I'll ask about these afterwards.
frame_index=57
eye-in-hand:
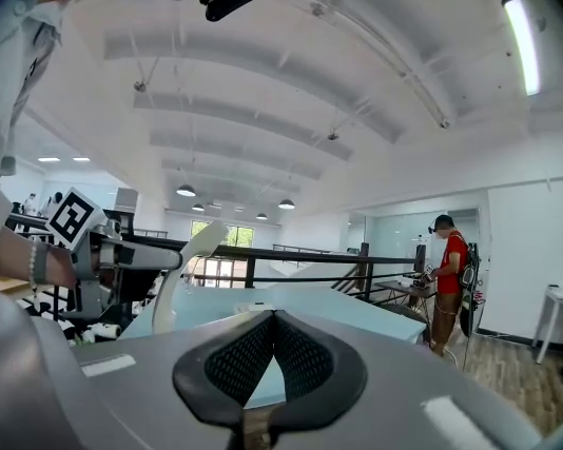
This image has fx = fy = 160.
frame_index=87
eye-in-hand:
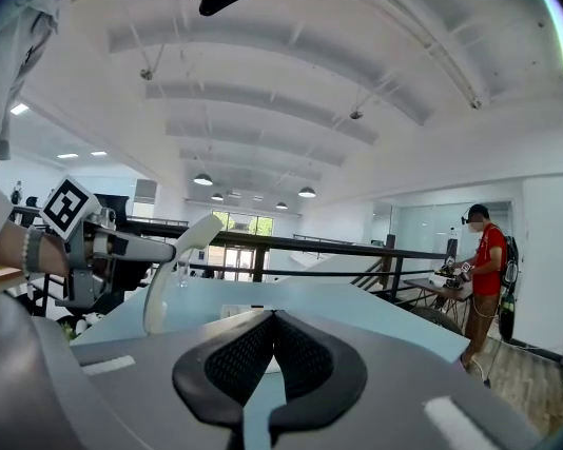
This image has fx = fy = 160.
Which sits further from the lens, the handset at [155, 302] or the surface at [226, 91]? the surface at [226, 91]
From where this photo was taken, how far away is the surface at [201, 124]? around 3.65 metres
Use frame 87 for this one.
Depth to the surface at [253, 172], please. around 5.84 metres
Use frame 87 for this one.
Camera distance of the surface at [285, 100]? around 2.95 metres
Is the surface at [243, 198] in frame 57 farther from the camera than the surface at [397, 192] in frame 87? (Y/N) Y
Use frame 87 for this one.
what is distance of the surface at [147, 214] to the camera around 4.07 metres
